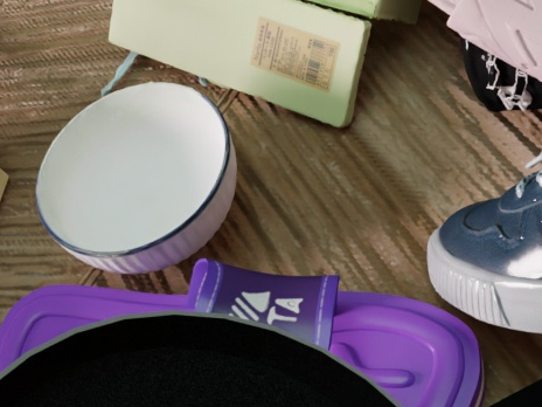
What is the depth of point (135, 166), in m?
0.59
